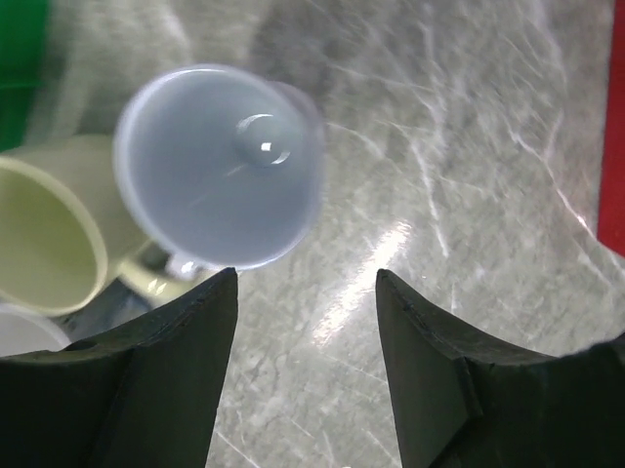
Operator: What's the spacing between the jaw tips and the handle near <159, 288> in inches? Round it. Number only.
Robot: 4
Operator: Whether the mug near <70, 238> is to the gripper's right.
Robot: Nope
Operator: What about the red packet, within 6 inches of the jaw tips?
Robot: Nope
